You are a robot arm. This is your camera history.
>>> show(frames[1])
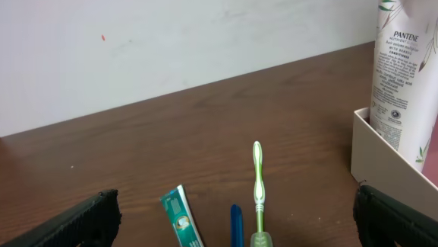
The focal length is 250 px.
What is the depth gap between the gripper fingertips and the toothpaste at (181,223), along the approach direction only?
Roughly 12.3cm ahead of the tips.
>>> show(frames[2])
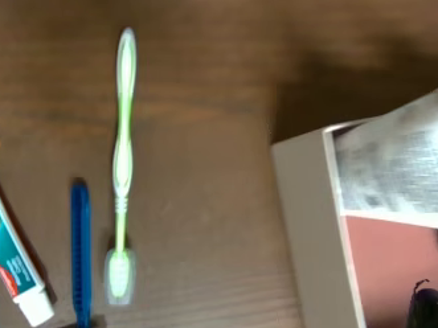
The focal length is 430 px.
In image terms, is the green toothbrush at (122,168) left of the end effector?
yes
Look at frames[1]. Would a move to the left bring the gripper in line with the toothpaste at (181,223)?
yes
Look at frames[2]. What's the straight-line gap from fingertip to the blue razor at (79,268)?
The gap is 22.5cm.
